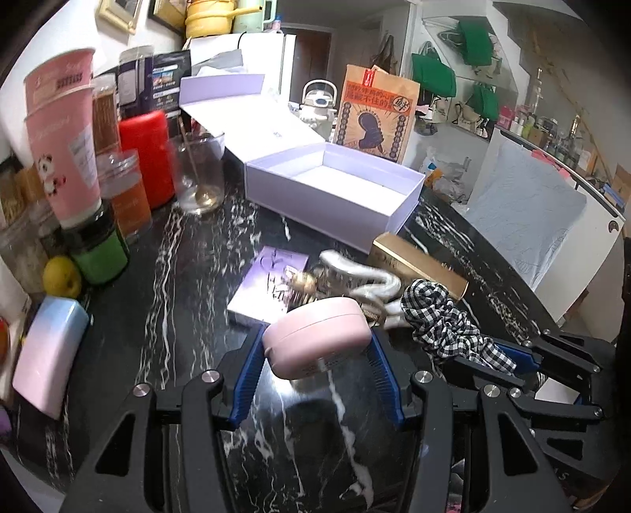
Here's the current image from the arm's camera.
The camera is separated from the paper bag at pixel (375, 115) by 408 mm.
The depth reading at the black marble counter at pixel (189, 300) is 209 mm.
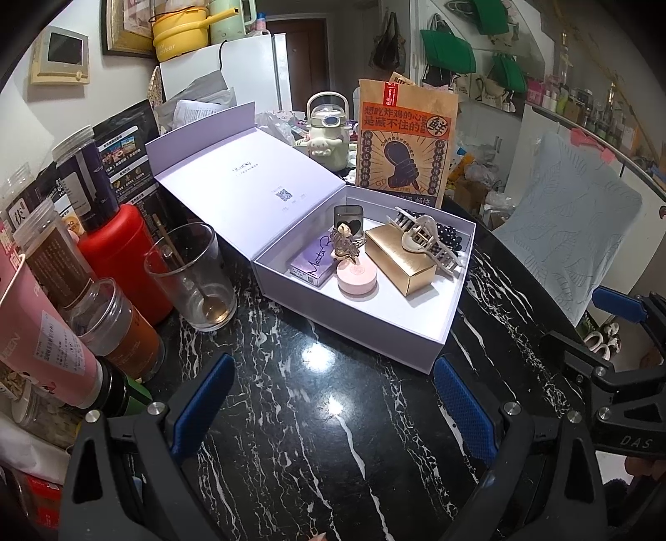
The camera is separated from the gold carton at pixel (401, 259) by 299 mm.
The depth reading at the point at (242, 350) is 270 mm.
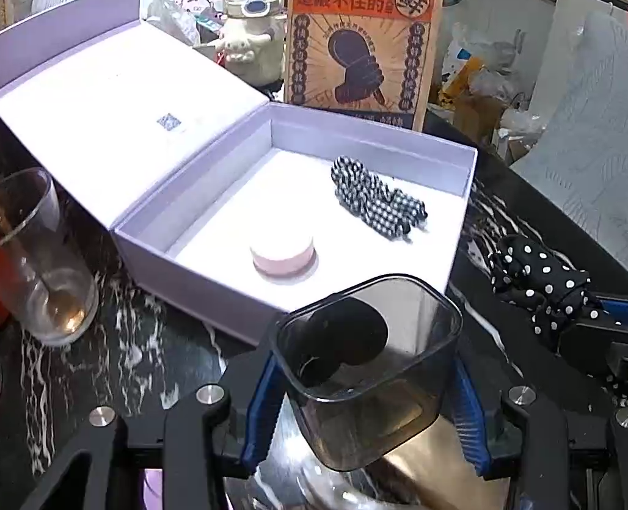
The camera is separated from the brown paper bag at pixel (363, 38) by 321 mm.
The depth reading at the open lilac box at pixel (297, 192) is 354 mm.
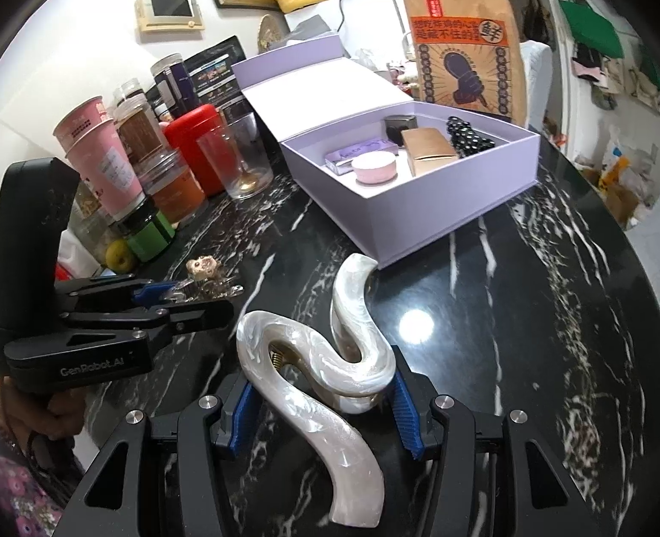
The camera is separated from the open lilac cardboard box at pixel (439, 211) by 181 mm.
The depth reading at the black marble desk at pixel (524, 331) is 123 mm.
